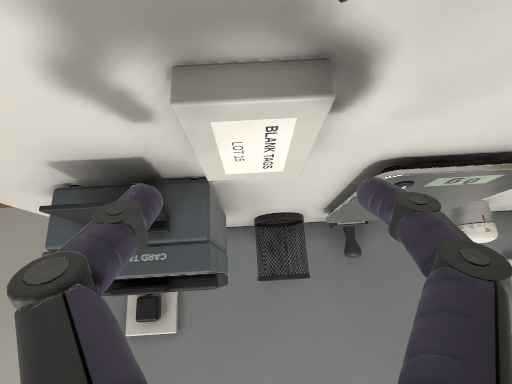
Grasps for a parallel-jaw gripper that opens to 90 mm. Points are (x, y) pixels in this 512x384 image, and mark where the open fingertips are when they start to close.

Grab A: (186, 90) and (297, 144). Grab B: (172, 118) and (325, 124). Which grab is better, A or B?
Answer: B

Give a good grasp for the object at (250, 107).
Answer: [[176, 130], [328, 122]]

